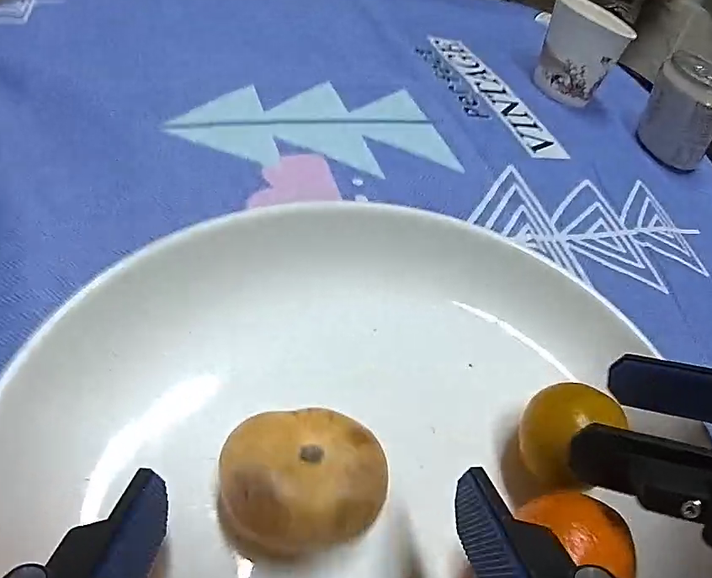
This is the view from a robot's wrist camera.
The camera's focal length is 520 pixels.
What's the distance from my viewpoint to the tan fruit at column 303, row 482? Reply in plain English.
Answer: 11.7 centimeters or so.
Work out how far the white plate at column 278, row 293 is from the camera's viewpoint. Reply in plain English.
Answer: Maybe 18.1 centimeters.
Could you check which is nearer to the camera, the point at column 64, row 279 or the point at column 423, row 170? Reply in plain English.
Answer: Pretty sure it's the point at column 64, row 279.
